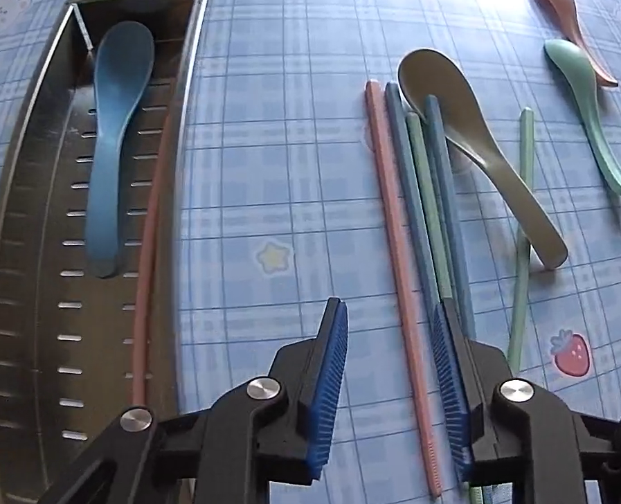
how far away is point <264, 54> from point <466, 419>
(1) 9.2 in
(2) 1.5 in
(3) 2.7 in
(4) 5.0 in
(1) 9.2 in
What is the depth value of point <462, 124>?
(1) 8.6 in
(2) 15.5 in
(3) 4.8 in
(1) 8.6 in
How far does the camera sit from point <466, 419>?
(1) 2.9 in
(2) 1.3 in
(1) 2.9 in
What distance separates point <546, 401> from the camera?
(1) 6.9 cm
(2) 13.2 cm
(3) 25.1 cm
(1) 6.9 cm
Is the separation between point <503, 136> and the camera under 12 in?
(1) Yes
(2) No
(1) Yes
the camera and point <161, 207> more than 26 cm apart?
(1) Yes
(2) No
(2) No
